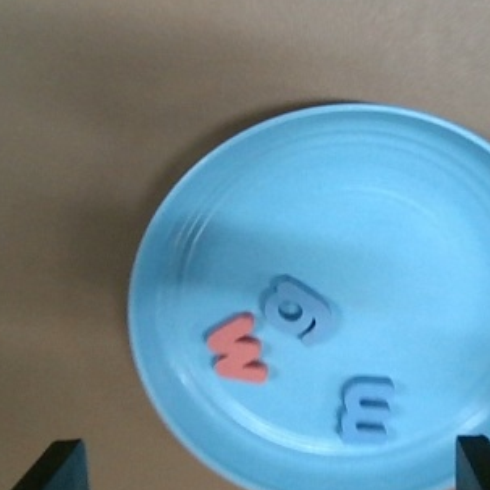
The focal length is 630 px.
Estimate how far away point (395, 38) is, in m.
0.265
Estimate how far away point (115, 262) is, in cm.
29.3
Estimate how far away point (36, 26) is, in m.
0.262
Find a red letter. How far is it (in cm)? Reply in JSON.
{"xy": [238, 350], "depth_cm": 29.5}
